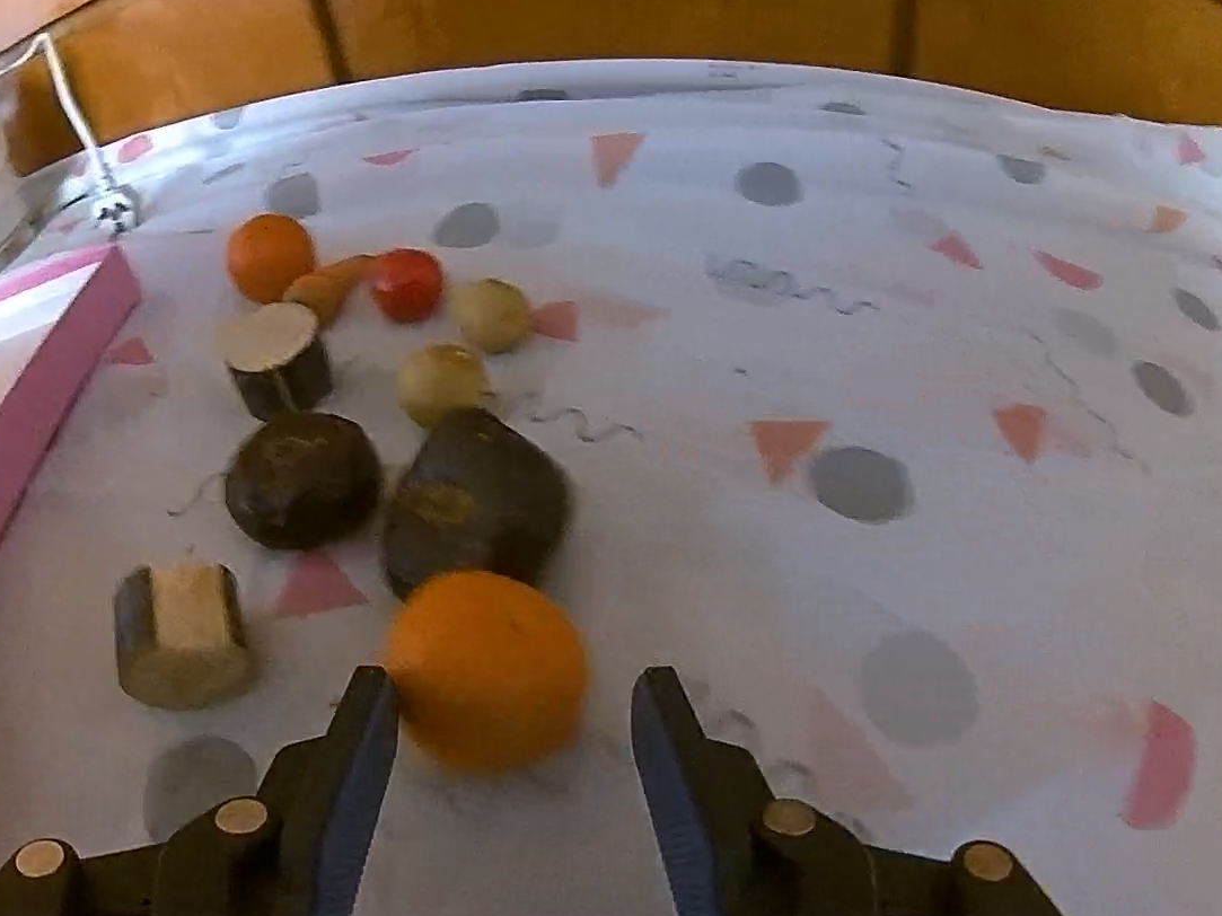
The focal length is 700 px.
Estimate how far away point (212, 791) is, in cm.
13.9
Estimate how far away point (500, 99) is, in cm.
40.3
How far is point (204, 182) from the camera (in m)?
0.40
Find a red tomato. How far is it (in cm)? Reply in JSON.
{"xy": [405, 279], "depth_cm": 24.3}
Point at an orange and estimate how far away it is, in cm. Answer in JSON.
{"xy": [486, 666], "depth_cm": 12.2}
